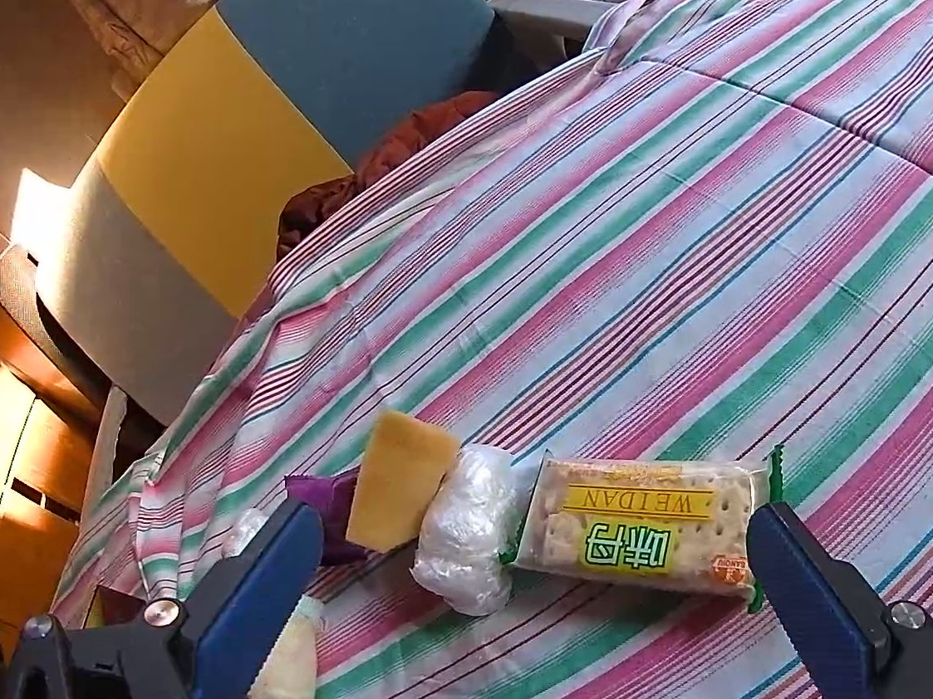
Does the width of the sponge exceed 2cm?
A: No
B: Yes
B: Yes
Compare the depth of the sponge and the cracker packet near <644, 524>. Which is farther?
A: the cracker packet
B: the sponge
B: the sponge
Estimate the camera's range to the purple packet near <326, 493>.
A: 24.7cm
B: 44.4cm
A: 24.7cm
